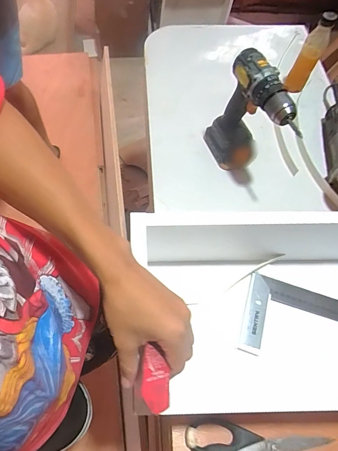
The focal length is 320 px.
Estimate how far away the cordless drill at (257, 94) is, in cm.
63.0
